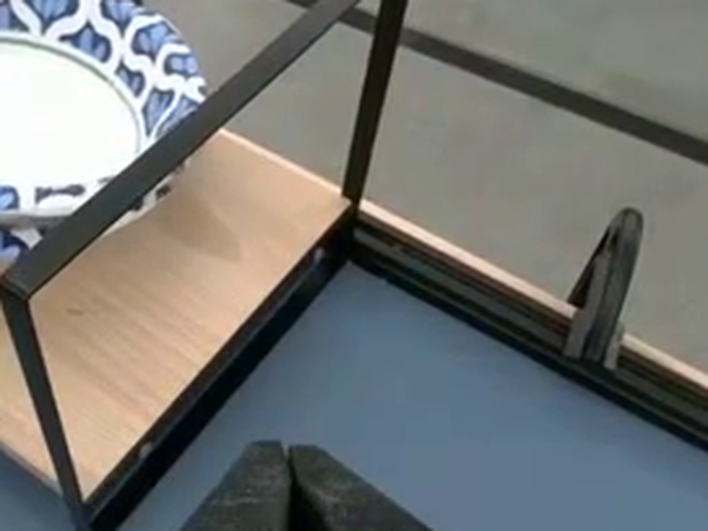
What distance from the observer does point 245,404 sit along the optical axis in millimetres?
409

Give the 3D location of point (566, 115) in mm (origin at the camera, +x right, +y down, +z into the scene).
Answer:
(408, -291, 1783)

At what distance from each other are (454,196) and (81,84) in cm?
120.9

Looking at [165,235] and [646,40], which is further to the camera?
[646,40]

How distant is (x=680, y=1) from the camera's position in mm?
2068

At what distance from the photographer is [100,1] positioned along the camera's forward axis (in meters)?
0.43

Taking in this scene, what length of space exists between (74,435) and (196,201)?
145 mm

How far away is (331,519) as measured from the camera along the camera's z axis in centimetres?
8.0

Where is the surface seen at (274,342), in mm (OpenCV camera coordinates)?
(-42, 40, 432)

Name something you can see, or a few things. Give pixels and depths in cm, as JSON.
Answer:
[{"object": "shelf board", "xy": [199, 308], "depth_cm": 38.8}]

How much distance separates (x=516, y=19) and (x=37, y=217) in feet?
5.89

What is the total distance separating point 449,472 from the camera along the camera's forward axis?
39.8 centimetres

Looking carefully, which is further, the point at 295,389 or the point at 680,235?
the point at 680,235

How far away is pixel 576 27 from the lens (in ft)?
6.47

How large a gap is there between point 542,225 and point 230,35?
81.8cm

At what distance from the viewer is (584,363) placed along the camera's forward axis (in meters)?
0.43

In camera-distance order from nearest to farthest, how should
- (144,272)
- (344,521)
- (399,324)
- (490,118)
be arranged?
(344,521)
(144,272)
(399,324)
(490,118)

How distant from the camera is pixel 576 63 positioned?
6.198 feet
